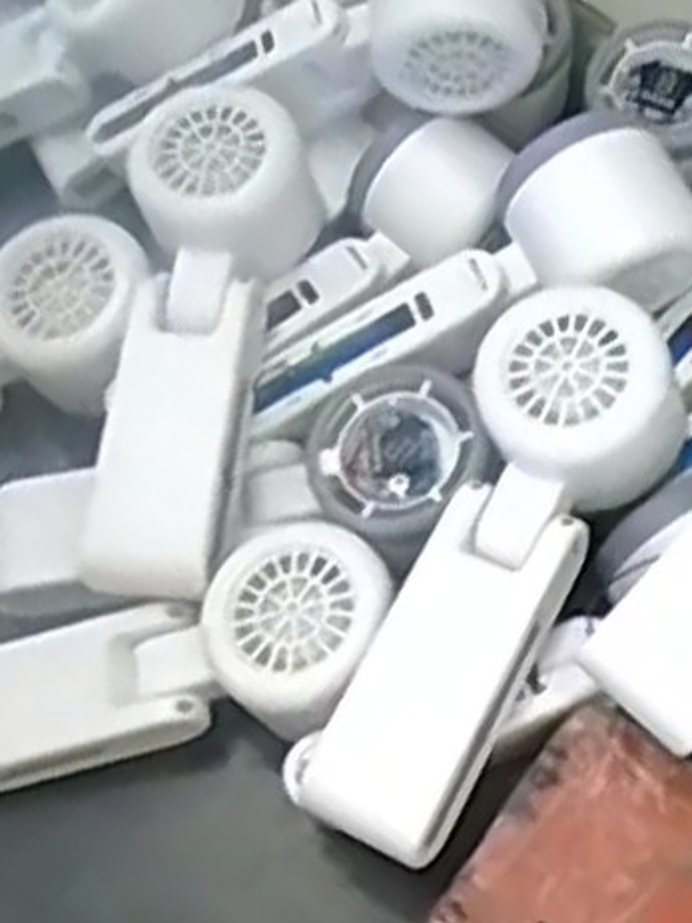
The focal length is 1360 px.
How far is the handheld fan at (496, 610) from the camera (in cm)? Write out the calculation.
Edges: (630, 299), (359, 841)
True size ≈ 17.3 cm
Apparent size = √((630 - 359)² + (841 - 299)²) = 606 px
Distance = focal length · true size / apparent size = 1360 · 17.3 / 606 = 38.8 cm
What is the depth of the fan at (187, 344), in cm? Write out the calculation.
Edges: (239, 87), (174, 601)
True size ≈ 16.6 cm
Apparent size = √((239 - 174)² + (601 - 87)²) = 518 px
Distance = focal length · true size / apparent size = 1360 · 16.6 / 518 = 43.6 cm
